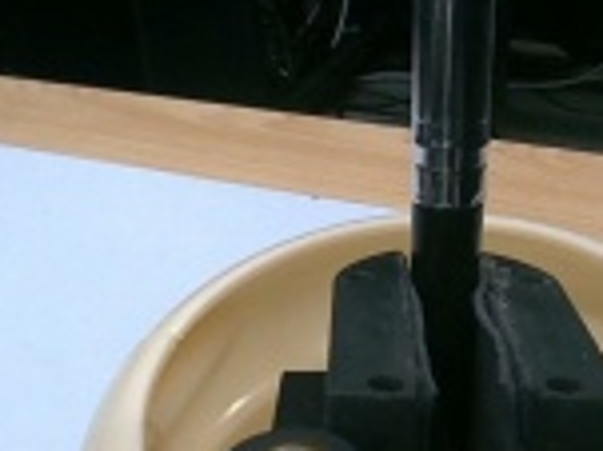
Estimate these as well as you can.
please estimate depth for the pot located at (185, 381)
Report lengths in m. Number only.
0.132
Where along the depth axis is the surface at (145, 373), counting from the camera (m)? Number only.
0.125
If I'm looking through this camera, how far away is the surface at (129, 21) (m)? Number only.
1.491
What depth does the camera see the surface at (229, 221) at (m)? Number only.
0.346
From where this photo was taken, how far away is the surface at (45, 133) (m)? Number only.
0.469
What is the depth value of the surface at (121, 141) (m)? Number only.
0.452
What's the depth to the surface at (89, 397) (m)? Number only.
0.270
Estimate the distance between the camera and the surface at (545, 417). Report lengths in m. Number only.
0.075
